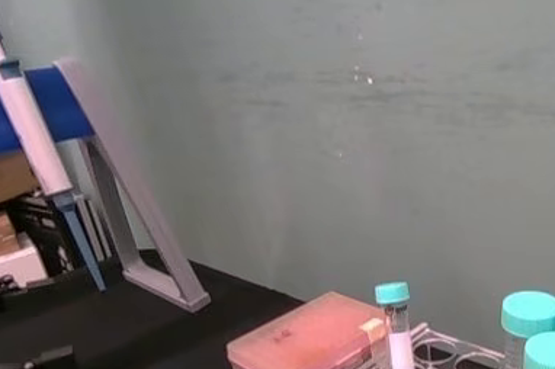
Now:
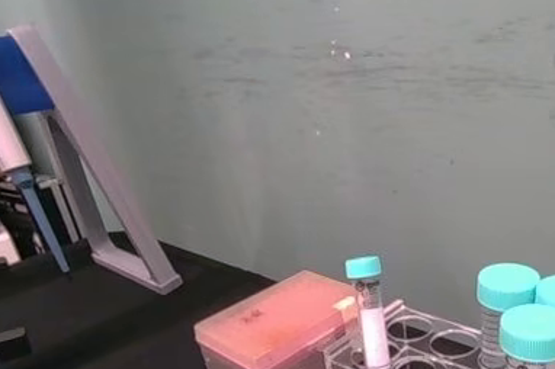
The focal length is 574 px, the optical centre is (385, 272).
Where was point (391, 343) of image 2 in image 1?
[417, 365]
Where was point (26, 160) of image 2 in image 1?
[68, 184]
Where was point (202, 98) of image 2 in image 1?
[227, 119]
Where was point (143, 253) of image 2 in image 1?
[173, 272]
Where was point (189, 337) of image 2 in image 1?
[221, 356]
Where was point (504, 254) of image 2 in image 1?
[523, 280]
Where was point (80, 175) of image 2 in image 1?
[115, 196]
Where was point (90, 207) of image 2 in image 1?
[123, 227]
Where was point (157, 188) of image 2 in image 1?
[181, 205]
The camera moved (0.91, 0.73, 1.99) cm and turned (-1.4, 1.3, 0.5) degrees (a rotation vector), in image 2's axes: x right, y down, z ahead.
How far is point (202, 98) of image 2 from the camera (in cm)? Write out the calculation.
Match in image 1: (227, 119)
Lens distortion: small
Corrected for the turn = (227, 119) rotated by (1.4, -1.3, -0.5) degrees = (210, 104)
Disparity in x = 210 − 202 = 8 px, too small to triangulate
Depth by eye ≈ 103.8 cm
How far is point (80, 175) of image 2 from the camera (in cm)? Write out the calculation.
Match in image 1: (115, 196)
Lens distortion: small
Corrected for the turn = (115, 196) rotated by (1.4, -1.3, -0.5) degrees = (97, 183)
Disparity in x = 97 − 80 = 17 px
Pixels from centre = 97 − 385 = -288 px
Depth = (focal length × move right − pixels from centre × move ahead) ÷ disparity = (574 × 0.91 − (-288) × 1.99) ÷ 17 = (522.34 − (-573.12)) ÷ 17 = 1095.46 ÷ 17 = 64.4 cm
